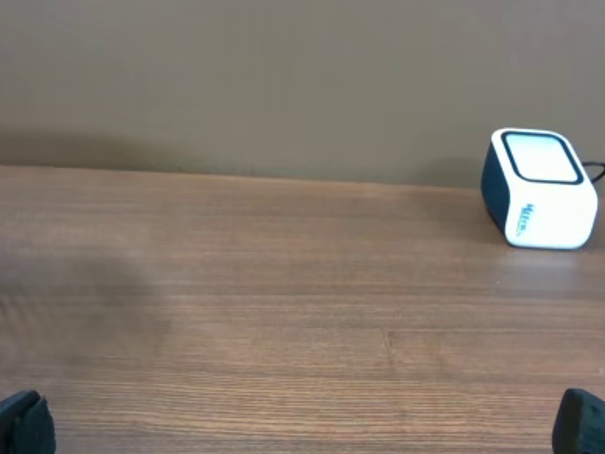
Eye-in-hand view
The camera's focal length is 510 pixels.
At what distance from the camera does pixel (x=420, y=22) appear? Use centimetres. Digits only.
55.0
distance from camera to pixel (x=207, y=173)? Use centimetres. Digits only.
63.8
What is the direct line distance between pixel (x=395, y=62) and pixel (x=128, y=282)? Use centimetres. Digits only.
37.2
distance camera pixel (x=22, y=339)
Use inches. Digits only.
13.7
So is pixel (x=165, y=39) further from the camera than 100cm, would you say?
No
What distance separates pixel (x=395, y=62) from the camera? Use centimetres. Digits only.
57.1
